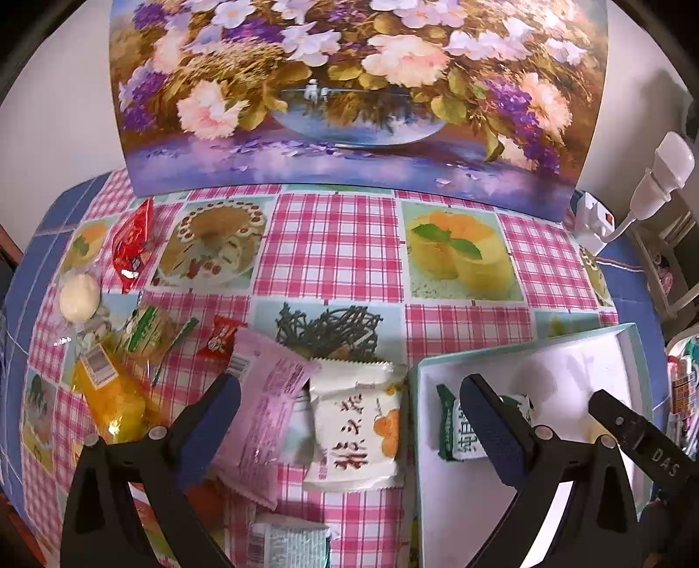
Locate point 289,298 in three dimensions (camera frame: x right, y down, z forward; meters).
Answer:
(-0.046, -0.001, 0.207)

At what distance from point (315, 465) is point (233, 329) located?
4.41 inches

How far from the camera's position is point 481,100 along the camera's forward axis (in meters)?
0.181

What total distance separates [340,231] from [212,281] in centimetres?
12.4

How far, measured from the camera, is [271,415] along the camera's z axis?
0.137 metres

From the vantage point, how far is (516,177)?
23.5 cm

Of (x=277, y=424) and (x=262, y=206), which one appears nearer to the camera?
(x=277, y=424)

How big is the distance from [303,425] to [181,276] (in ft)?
0.562

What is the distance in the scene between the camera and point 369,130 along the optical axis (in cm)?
22.2

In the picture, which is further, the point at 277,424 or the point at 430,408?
the point at 430,408

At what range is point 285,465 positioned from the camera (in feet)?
0.495

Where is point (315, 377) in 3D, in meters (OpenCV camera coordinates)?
(-0.021, 0.050, 0.167)

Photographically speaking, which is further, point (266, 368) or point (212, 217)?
point (212, 217)

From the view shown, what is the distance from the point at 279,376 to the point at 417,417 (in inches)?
3.28

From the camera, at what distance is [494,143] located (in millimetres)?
213

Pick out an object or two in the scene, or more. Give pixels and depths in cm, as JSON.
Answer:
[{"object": "checked worktop", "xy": [332, 245], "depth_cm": 23.2}, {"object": "white packet", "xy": [356, 426], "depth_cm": 14.9}, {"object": "pink packet", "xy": [267, 420], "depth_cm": 13.5}, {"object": "green-and-white carton", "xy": [455, 431], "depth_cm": 14.1}]

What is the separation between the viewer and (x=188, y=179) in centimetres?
25.9

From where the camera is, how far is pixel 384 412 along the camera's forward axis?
154 mm
